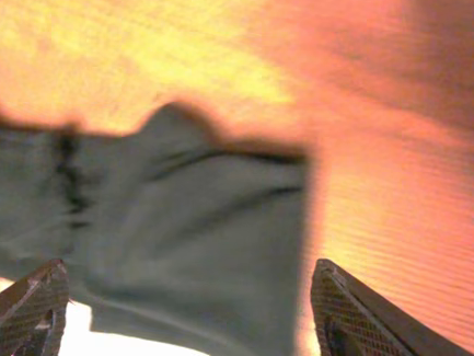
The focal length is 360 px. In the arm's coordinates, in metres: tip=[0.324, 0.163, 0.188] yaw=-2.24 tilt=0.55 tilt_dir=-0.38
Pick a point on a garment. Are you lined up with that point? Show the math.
Garment: pixel (170, 225)
Where the gripper would land: (232, 223)
Offset right in the picture ≈ -0.052 m
Offset up in the picture ≈ -0.002 m
Picture right, in the arm's axes = (cos(yaw), sin(yaw)) = (cos(-2.24), sin(-2.24)) = (-0.620, -0.784)
Picture up, in the arm's axes = (-sin(yaw), cos(yaw)) = (0.784, -0.620)
Move = offset right × picture right + offset up × picture up = -0.052 × (-0.620, -0.784) + (-0.002) × (0.784, -0.620) = (0.031, 0.042) m
New position = tip + move = (0.324, 0.163) + (0.031, 0.042) = (0.355, 0.205) m
Length of the move = √(0.031² + 0.042²) = 0.052 m
Lined up (within 0.02 m)? 0.052 ≥ 0.02, so no
